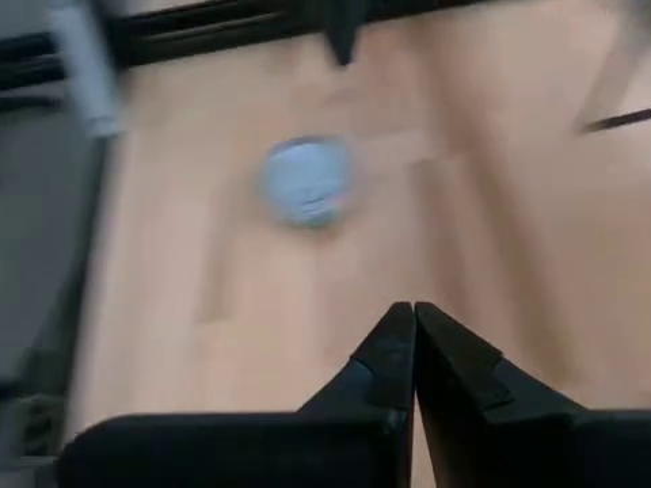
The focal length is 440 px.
1. does the camera sit more than 26 centimetres from the surface at [624, 56]
Yep
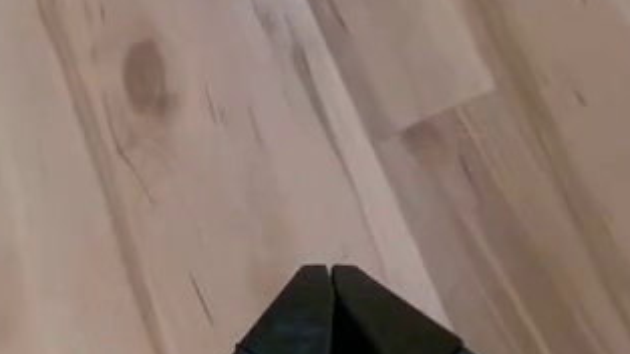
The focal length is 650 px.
2. does the camera sit more than 40 centimetres from the surface at [153, 304]
Nope
